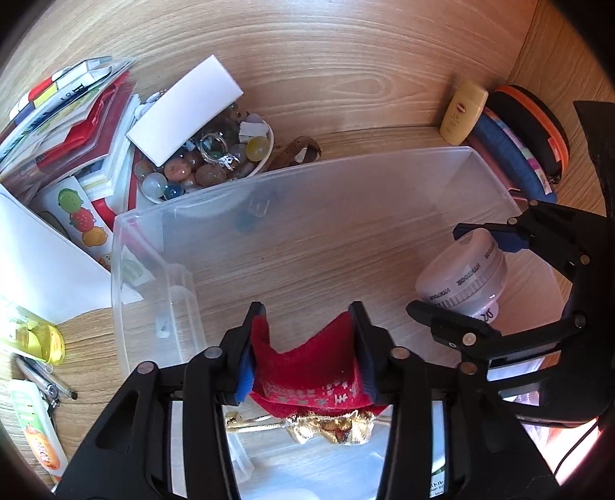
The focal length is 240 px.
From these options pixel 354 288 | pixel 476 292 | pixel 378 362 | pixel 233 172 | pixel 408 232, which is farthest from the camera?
pixel 408 232

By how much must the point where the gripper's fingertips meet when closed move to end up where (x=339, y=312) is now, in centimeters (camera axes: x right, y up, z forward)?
(2.2, -0.9, 2.9)

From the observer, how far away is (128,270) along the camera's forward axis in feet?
0.291

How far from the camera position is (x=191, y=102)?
0.344ft

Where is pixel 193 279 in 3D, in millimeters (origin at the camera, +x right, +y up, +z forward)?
(-84, -22, 159)

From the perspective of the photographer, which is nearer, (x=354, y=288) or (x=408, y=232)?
(x=354, y=288)

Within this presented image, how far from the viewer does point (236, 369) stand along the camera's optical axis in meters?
0.069

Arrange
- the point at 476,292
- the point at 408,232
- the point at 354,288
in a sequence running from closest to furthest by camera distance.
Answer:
1. the point at 476,292
2. the point at 354,288
3. the point at 408,232

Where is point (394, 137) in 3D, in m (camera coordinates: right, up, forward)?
(0.110, 0.141, 0.261)

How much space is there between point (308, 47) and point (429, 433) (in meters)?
0.252

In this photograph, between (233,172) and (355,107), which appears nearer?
(233,172)

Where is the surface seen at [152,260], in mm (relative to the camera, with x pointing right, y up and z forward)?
(-94, -7, 121)

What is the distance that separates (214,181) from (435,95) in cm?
30.4

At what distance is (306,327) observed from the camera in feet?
0.502

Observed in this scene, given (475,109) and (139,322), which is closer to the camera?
(139,322)

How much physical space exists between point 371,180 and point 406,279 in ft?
0.267

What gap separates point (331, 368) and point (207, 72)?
0.515ft

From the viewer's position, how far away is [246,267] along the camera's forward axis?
0.168 m

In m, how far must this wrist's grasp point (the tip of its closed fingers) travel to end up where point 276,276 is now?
0.046

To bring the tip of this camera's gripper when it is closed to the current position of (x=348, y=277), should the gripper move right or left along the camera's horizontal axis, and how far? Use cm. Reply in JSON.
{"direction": "right", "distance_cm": 3.0}

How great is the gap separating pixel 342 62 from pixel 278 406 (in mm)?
265

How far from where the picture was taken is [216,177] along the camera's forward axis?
0.139m

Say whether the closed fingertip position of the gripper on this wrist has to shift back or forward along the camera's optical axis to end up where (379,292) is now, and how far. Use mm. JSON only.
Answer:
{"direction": "forward", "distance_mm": 36}

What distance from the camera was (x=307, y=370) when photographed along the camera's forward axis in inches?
3.10

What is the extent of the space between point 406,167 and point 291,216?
0.086 m

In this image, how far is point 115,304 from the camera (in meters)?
0.074

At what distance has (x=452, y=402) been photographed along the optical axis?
0.055m
